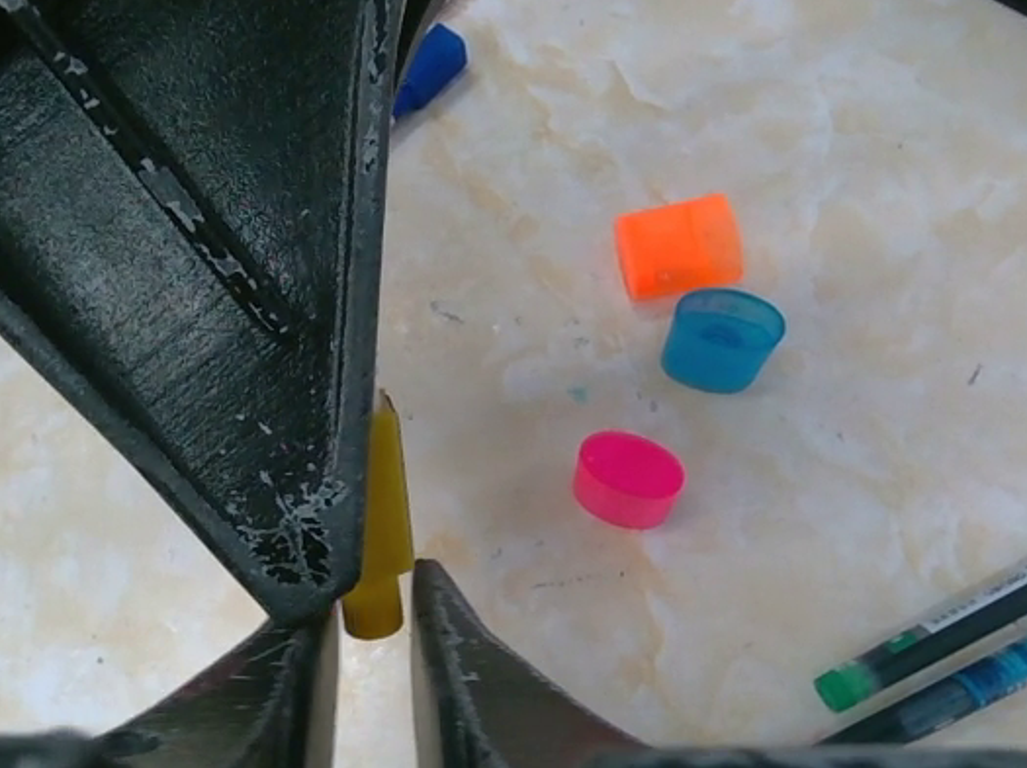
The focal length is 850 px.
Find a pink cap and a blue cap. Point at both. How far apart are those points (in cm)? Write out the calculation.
Pink cap: at (632, 477), depth ≈ 20.3 cm
Blue cap: at (730, 323), depth ≈ 21.3 cm
Difference in the image plane ≈ 4.8 cm
Depth difference = 21.3 − 20.3 = 1.0 cm
Straight-line distance = √(difference in the image plane² + depth difference²) = √(4.8² + 1.0²) = 4.9 cm
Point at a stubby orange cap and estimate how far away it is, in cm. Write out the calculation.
Position in the image: (677, 239)
Edge pixels: (621, 259), (738, 235)
Size in pixels = √((738 − 621)² + (259 − 235)²) = 119 px
True size ≈ 3.2 cm
Depth = focal length × true size ÷ size in pixels = 850 × 3.2 ÷ 119 = 22.9 cm
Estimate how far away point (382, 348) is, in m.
0.257
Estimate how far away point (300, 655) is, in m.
0.100
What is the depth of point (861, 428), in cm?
22.7
